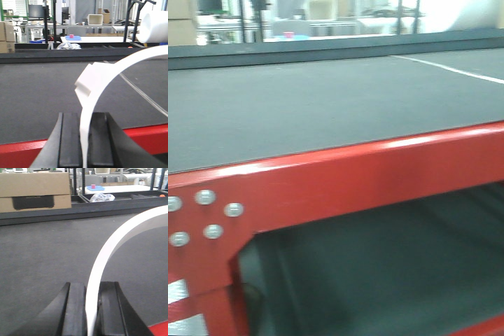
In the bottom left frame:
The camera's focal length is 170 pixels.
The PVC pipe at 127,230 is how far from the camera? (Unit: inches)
6 in.
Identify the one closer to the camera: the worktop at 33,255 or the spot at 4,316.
The spot at 4,316.
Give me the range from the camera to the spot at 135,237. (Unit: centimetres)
79 cm.
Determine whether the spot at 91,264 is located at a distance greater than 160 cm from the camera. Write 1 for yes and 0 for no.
0
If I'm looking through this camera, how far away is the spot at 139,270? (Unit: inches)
25 in.
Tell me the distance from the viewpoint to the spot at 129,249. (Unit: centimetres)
77 cm.
